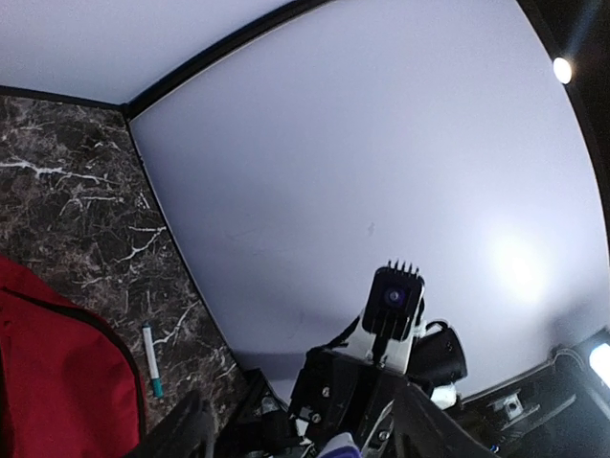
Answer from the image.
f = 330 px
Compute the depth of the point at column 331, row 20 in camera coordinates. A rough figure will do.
0.61 m
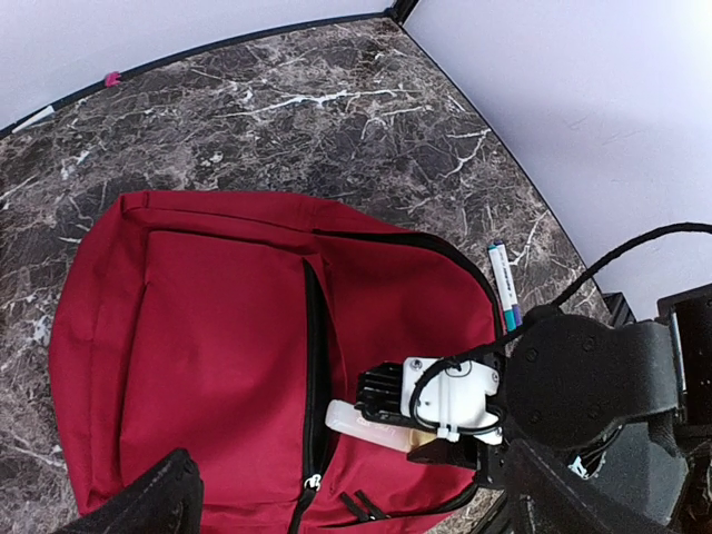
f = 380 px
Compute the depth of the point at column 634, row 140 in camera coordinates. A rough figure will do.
0.48 m
